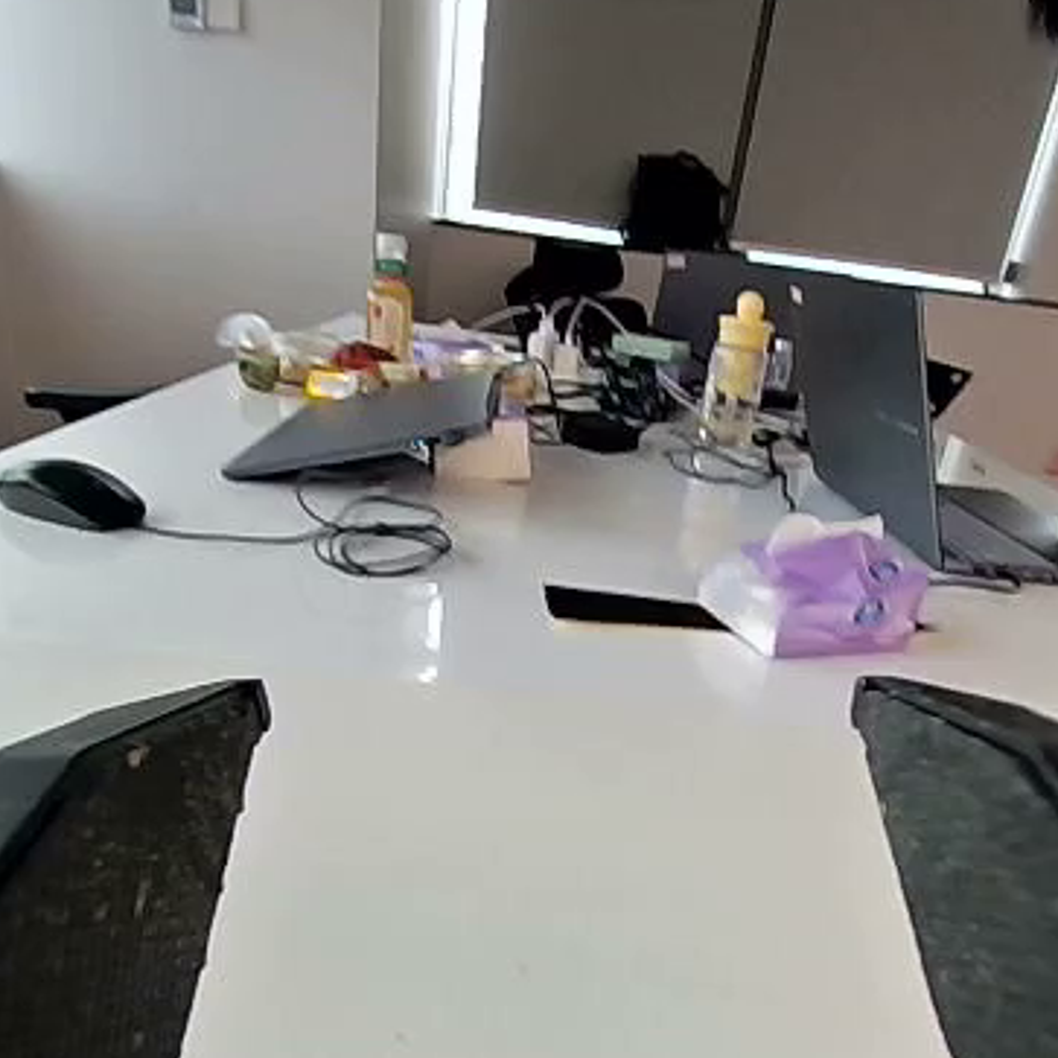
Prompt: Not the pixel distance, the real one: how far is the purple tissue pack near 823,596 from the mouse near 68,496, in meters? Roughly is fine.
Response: 0.53 m

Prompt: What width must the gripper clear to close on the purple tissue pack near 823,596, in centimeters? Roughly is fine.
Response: 9 cm

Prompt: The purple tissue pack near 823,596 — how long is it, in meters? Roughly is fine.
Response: 0.15 m

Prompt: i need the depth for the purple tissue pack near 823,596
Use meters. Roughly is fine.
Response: 0.57 m

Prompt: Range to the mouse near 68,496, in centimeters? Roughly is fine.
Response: 63 cm

